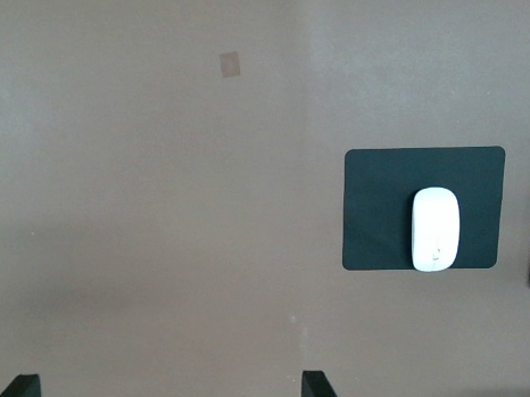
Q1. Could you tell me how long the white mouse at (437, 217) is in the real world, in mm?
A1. 109 millimeters

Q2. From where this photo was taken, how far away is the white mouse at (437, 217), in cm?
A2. 55.9 centimeters

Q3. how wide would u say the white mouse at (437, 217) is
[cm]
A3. 5.9 centimeters

